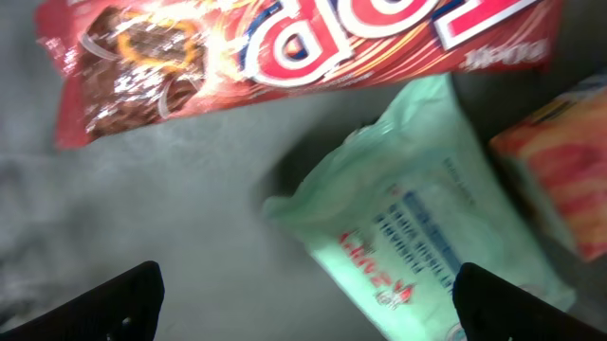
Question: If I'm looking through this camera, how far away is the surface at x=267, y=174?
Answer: 0.132m.

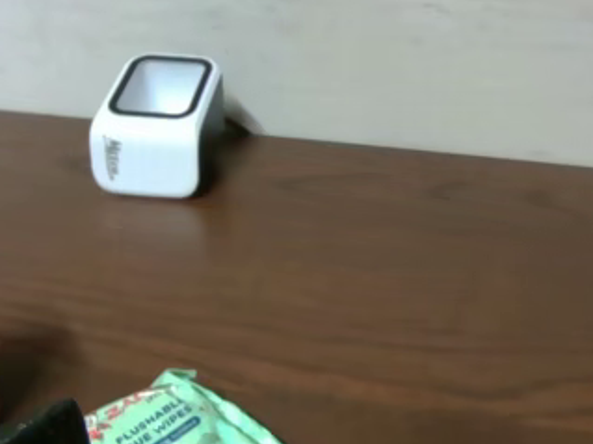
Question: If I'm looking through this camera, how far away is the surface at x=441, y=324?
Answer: 0.368m.

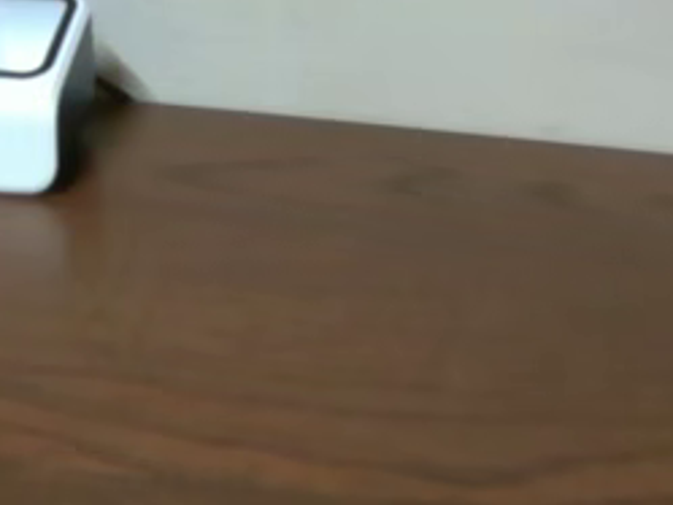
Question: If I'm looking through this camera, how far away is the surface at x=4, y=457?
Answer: 0.322m.

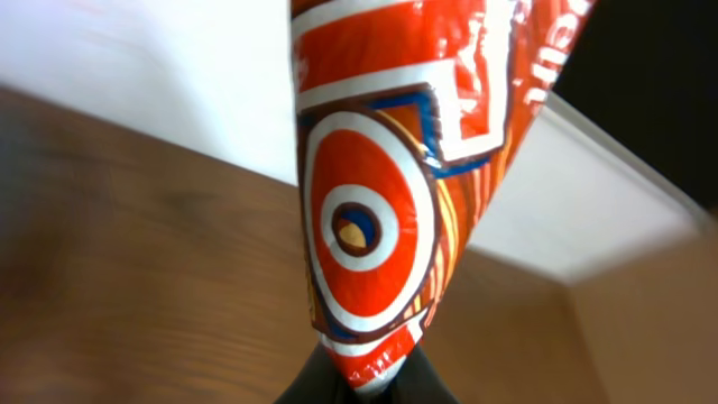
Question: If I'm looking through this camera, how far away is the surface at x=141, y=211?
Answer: 0.496m.

